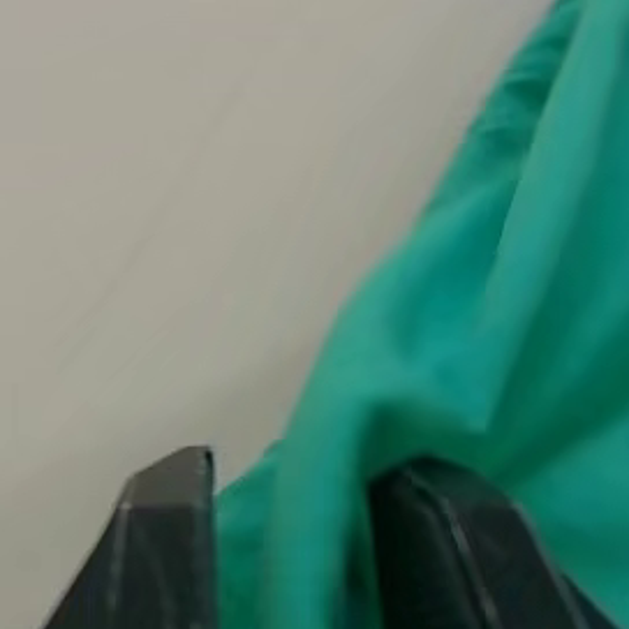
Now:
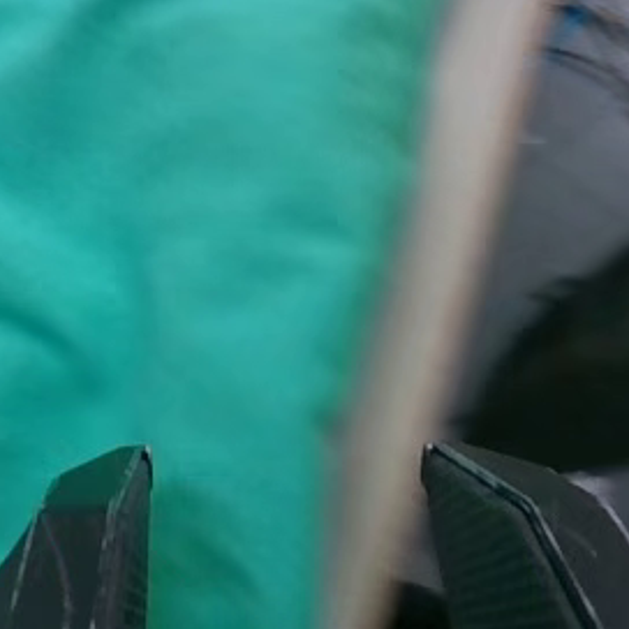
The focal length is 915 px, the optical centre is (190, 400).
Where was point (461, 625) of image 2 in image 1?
on the gripper
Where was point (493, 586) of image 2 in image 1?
on the gripper
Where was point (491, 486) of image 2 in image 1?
on the gripper
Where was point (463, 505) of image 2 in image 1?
on the gripper
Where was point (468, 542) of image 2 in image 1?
on the gripper
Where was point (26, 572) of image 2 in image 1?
on the gripper
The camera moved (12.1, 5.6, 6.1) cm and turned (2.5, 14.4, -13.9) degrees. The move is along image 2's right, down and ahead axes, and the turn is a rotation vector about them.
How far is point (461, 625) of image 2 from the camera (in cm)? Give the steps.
In image 1: it moves with the camera, so can't triangulate
Depth by eye ~ 8.6 cm
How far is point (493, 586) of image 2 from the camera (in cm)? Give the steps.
In image 1: it moves with the camera, so can't triangulate
Depth by eye ~ 8.0 cm
